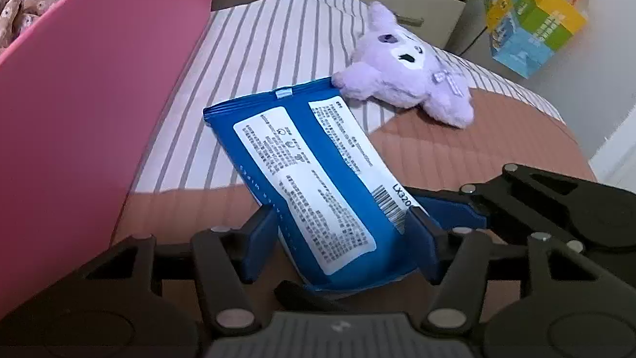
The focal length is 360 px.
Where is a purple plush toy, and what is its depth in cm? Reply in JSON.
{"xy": [395, 67], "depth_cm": 22.9}
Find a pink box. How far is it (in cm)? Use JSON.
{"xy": [48, 138], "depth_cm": 7.3}
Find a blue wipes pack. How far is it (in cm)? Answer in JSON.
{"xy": [306, 159], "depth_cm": 17.1}
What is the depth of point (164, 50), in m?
0.17
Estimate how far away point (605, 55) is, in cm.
52.6
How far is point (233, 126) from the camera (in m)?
0.18
